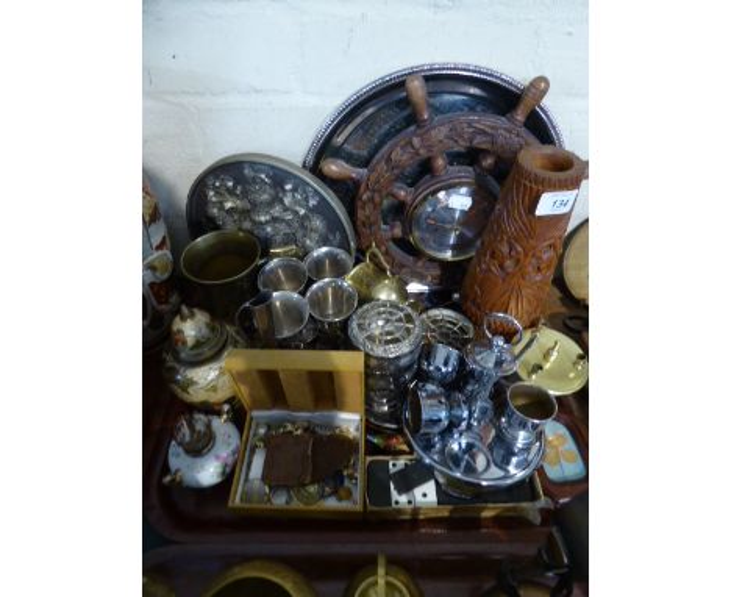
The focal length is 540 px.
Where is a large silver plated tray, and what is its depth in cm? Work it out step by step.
Pixel: (397, 116)
Edges: (310, 147), (522, 88)
Apparent size = √((522 − 310)² + (147 − 88)²) = 220 px
Actual size ≈ 28.6 cm
Depth = focal length × actual size ÷ apparent size = 540 × 28.6 ÷ 220 = 70.2 cm
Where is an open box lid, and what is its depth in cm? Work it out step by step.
Pixel: (299, 378)
Edges: (228, 372), (363, 383)
Apparent size = √((363 − 228)² + (383 − 372)²) = 135 px
Actual size ≈ 15.5 cm
Depth = focal length × actual size ÷ apparent size = 540 × 15.5 ÷ 135 = 62.0 cm
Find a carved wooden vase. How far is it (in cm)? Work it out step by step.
Pixel: (524, 236)
Edges: (491, 330), (559, 149)
Apparent size = √((559 − 491)² + (330 − 149)²) = 193 px
Actual size ≈ 23.4 cm
Depth = focal length × actual size ÷ apparent size = 540 × 23.4 ÷ 193 = 65.5 cm
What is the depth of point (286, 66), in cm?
68.2
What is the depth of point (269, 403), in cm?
67.9
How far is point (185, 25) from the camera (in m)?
0.648
